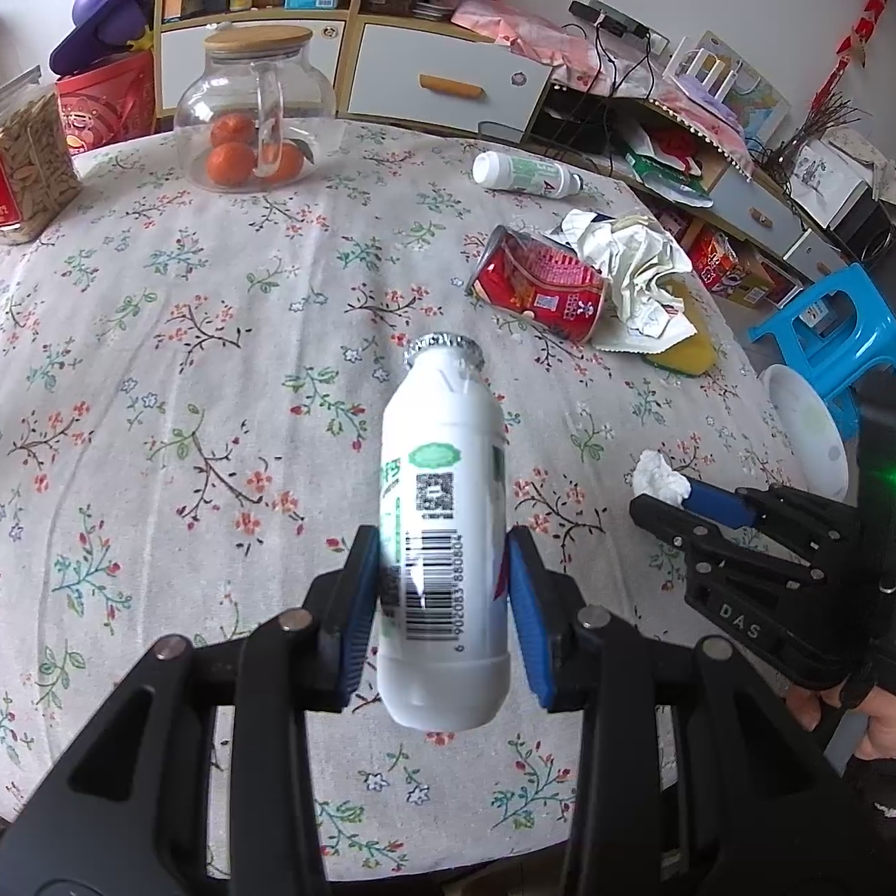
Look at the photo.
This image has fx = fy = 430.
Q: In this image, is the white plastic bottle at pixel (441, 524) narrower than 2 in?
A: yes
Q: Work out which of the white plastic bottle at pixel (441, 524) and the floral tablecloth at pixel (182, 387) is closer to the camera.
A: the white plastic bottle
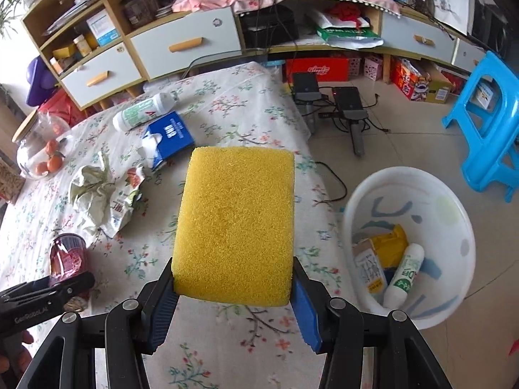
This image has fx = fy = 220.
Q: In this image, is the yellow sponge at pixel (236, 222) narrower than 4 in?
A: yes
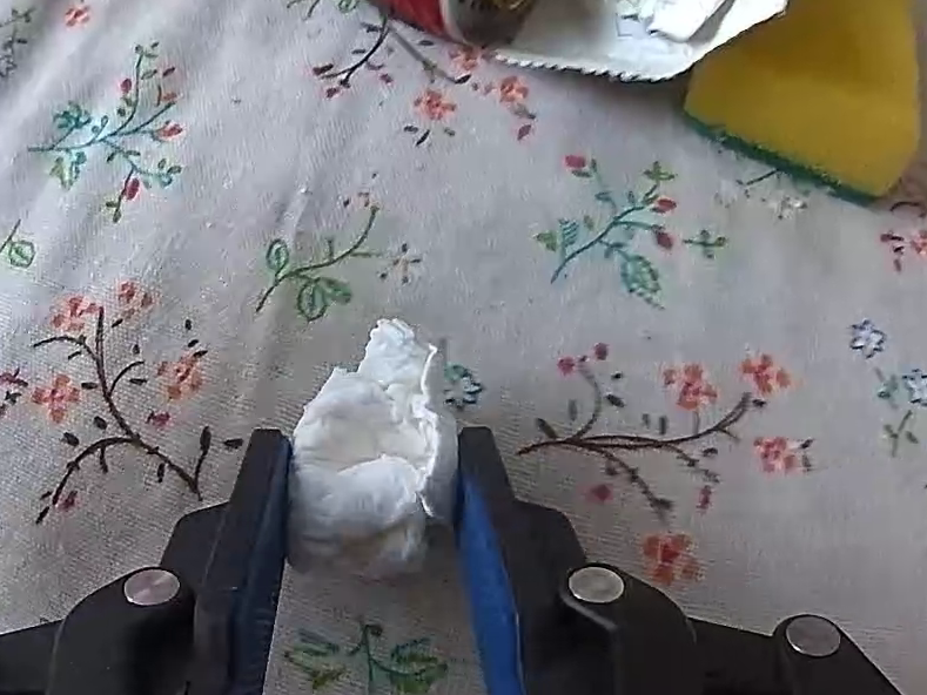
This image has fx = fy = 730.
Q: In this image, is the crumpled white tissue at pixel (376, 470) narrower than 0.5 in?
A: no
